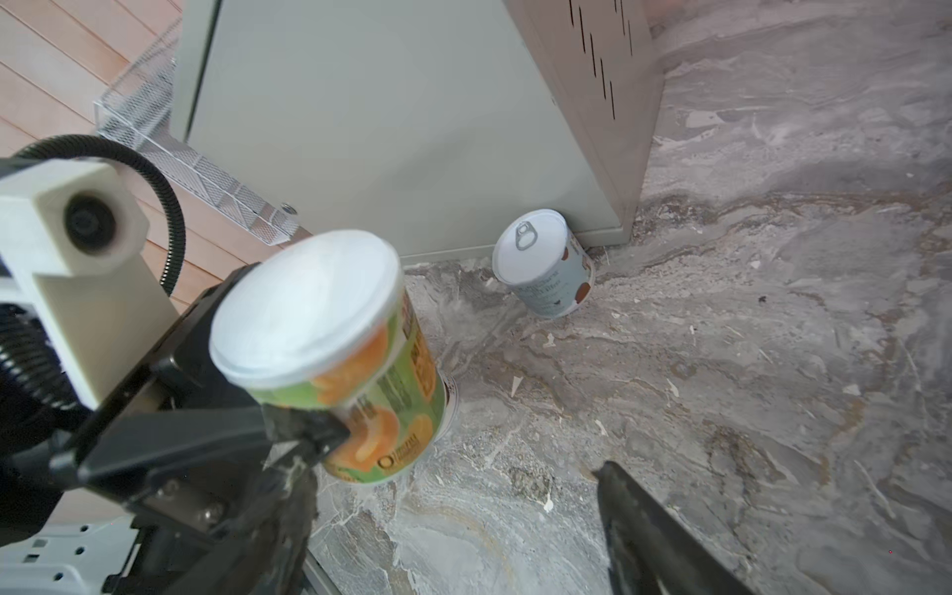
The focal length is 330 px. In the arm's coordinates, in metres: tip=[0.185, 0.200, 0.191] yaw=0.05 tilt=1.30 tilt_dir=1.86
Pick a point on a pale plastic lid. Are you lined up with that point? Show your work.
Pale plastic lid: pixel (309, 304)
Going straight down, the gripper lands at: (650, 547)
Error right in the image ≈ -0.028 m
Error up in the image ≈ 0.050 m
Image right, in the arm's axes = (cos(yaw), sin(yaw)) = (cos(0.05), sin(0.05)) = (0.999, 0.050)
Image up, in the arm's axes = (-sin(yaw), cos(yaw)) = (-0.050, 0.999)
Move = error right × image right + error up × image up = -0.028 × (0.999, 0.050) + 0.050 × (-0.050, 0.999) = (-0.030, 0.049) m
Goal = tip + move = (0.185, 0.200) + (-0.030, 0.049) = (0.155, 0.249) m
Length of the move = √((-0.030)² + 0.049²) = 0.057 m
Lined up (within 0.02 m)? 0.057 ≥ 0.02, so no
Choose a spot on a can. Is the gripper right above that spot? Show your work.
Can: pixel (543, 267)
Going straight down, the gripper lands at: (650, 547)
Error right in the image ≈ 0.002 m
Error up in the image ≈ 0.173 m
Image right, in the arm's axes = (cos(yaw), sin(yaw)) = (cos(0.05), sin(0.05)) = (0.999, 0.050)
Image up, in the arm's axes = (-sin(yaw), cos(yaw)) = (-0.050, 0.999)
Move = error right × image right + error up × image up = 0.002 × (0.999, 0.050) + 0.173 × (-0.050, 0.999) = (-0.007, 0.173) m
Goal = tip + move = (0.185, 0.200) + (-0.007, 0.173) = (0.178, 0.373) m
Length of the move = √((-0.007)² + 0.173²) = 0.173 m
Lined up (within 0.02 m)? 0.173 ≥ 0.02, so no
